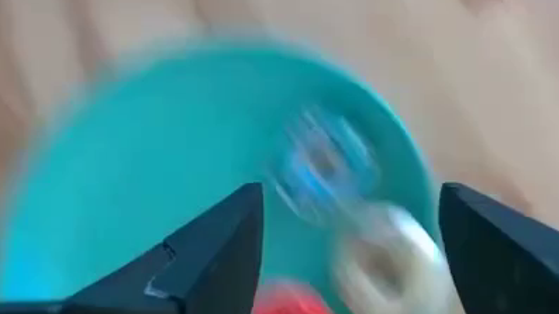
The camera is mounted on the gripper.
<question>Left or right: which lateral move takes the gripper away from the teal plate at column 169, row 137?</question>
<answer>right</answer>
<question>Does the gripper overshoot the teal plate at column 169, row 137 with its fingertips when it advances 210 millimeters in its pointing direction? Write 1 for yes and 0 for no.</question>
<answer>1</answer>
